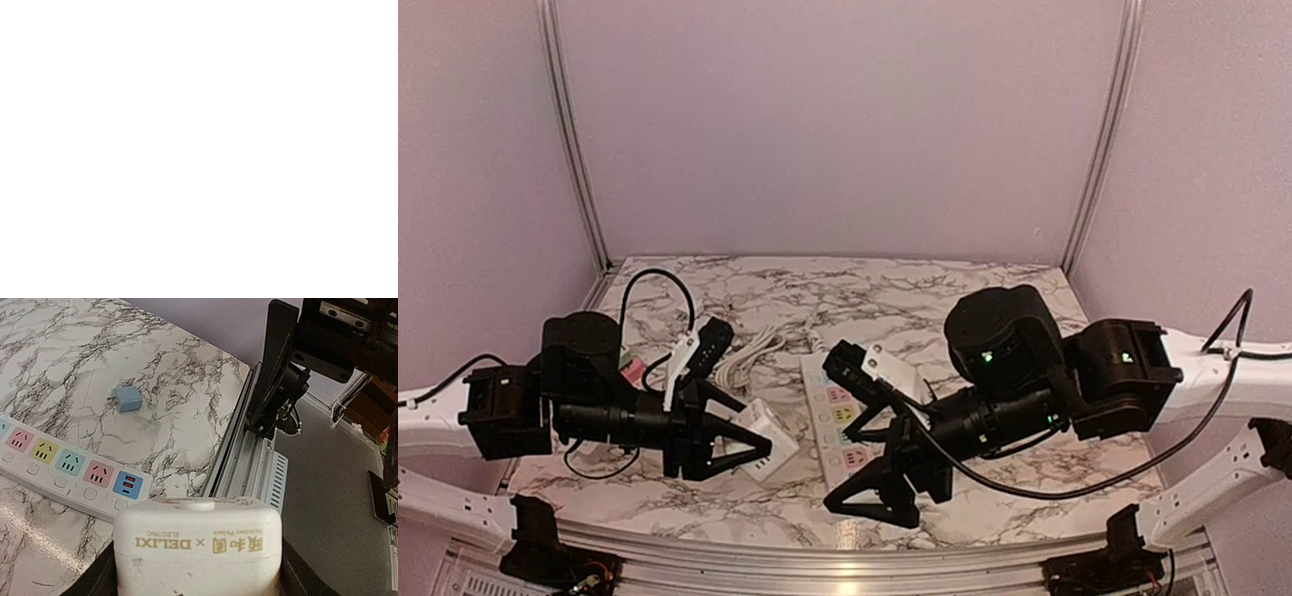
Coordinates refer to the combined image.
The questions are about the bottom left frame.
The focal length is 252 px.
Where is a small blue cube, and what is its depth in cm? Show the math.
Pixel: (128, 398)
Edge pixels: (125, 386), (130, 411)
Size in the image = sqrt((130 - 125)^2 + (411 - 386)^2) = 25 px
True size ≈ 4.5 cm
Distance = focal length * true size / size in the image = 252 * 4.5 / 25 = 45.4 cm
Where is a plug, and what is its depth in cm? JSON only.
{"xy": [197, 544], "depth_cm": 6.9}
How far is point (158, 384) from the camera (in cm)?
51.4
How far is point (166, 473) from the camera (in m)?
0.39
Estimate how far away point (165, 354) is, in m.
0.60
